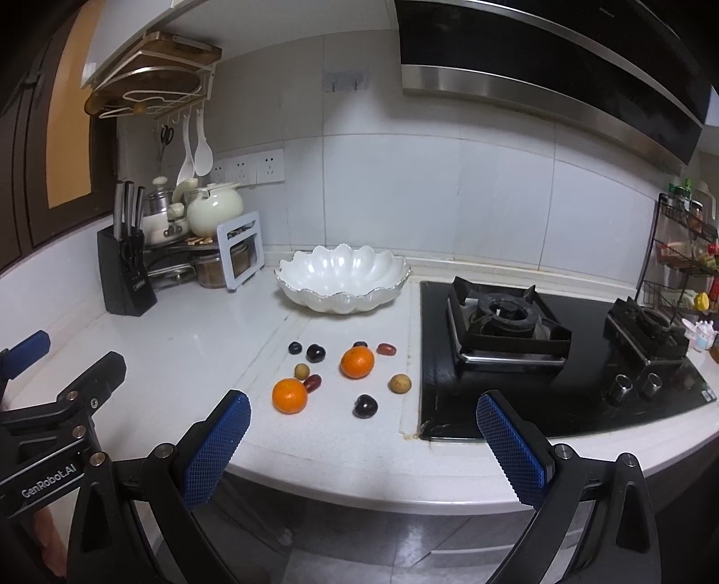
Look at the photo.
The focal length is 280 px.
Question: Quick one: depth of the surface at (208,110)?
Answer: That's 56.8cm.

Question: How far away does the surface at (291,438) sit from the point where this was shot?
Answer: Roughly 28.8cm from the viewpoint.

Question: Depth ordering question: the surface at (531,418) in front of the surface at (358,280) relative to the camera?
Answer: Yes.

Question: Which is the more faraway one, the surface at (534,300) or the white scalloped bowl at (343,280)?
Answer: It would be the white scalloped bowl at (343,280).

Question: What depth would a depth sensor at the camera report for the surface at (204,319)?
Answer: Its depth is about 51.9cm.

Question: What is the direct line distance between the white scalloped bowl at (343,280) and the surface at (336,135)?
Answer: My estimate is 36.7cm.

